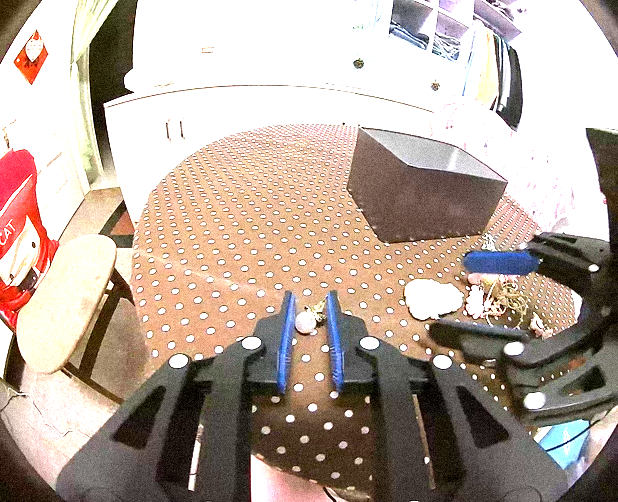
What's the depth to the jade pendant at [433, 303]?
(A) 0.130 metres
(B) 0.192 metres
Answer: A
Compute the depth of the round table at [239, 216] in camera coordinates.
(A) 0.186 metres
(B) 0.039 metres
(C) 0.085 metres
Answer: A
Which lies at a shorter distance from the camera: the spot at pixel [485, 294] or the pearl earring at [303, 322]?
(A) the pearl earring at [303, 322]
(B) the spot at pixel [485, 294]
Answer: A
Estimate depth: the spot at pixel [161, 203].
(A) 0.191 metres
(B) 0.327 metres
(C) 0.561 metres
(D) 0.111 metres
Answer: A
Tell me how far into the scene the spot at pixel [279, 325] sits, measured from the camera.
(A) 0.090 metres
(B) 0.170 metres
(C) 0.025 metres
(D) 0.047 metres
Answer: A
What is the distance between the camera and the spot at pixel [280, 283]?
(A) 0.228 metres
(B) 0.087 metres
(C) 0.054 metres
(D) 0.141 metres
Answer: D
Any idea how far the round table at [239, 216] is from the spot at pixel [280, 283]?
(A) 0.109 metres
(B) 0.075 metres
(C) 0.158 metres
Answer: B
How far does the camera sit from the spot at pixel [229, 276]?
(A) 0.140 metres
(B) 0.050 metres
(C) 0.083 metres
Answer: A
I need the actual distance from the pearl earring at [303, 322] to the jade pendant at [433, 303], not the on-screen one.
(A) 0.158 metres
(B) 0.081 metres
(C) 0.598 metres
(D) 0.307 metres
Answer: B
